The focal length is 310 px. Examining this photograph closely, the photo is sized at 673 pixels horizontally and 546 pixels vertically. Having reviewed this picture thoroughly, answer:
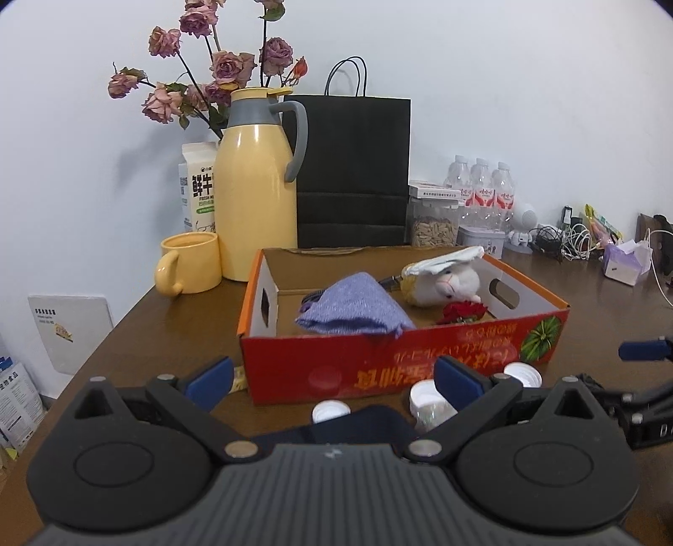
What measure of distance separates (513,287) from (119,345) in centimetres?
50.1

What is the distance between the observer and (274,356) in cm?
22.5

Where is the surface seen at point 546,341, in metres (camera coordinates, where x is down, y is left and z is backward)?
(0.065, -0.226, -0.274)

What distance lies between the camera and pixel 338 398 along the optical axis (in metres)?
0.26

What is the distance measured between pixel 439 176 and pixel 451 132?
0.12 metres

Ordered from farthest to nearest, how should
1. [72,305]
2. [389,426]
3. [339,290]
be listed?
[72,305] > [339,290] > [389,426]

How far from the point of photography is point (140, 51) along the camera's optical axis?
51.9 cm

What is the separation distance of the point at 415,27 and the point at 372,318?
2.443 feet

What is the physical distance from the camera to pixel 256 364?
0.23 m

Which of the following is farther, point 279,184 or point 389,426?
point 279,184

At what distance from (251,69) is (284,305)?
401mm

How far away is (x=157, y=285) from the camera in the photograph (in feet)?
1.27

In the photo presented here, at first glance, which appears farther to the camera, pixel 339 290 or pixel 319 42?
pixel 319 42

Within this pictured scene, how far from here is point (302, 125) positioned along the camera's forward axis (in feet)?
1.37

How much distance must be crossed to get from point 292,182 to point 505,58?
69.4cm

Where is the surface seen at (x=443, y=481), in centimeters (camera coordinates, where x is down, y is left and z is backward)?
(3.8, -2.1, -4.8)

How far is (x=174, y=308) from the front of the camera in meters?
0.41

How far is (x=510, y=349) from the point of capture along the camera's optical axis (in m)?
0.27

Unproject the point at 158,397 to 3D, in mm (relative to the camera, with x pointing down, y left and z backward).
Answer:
(34, 51, -76)

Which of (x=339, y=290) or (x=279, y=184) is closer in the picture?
(x=339, y=290)

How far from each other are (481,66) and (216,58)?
632mm

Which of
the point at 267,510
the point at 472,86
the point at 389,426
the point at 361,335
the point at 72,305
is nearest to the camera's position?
the point at 267,510

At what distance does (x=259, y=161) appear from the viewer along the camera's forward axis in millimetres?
436
